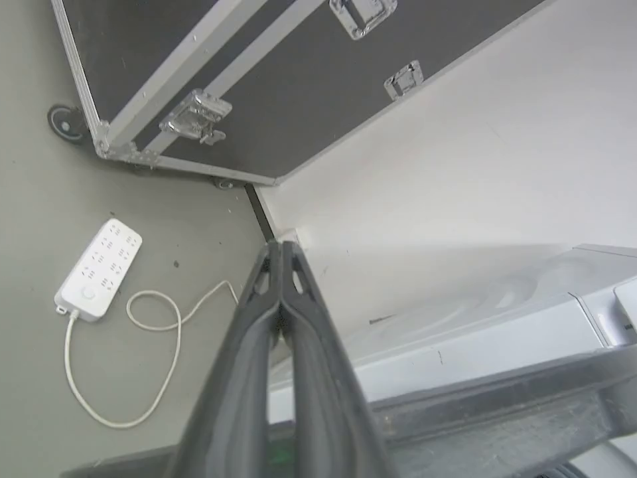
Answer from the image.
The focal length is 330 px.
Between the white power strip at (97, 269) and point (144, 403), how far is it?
~295 mm
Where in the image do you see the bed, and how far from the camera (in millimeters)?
I can't see the bed here.
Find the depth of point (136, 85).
Roughly 650 mm.
